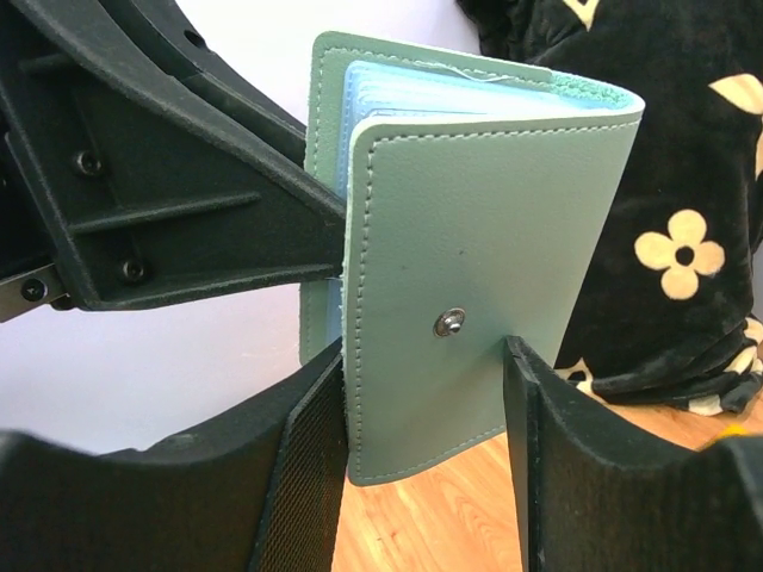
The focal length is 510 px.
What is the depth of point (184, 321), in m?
0.569
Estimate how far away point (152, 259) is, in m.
0.141
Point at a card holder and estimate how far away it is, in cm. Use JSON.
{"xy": [477, 172], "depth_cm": 10.3}
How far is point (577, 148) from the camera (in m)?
0.113
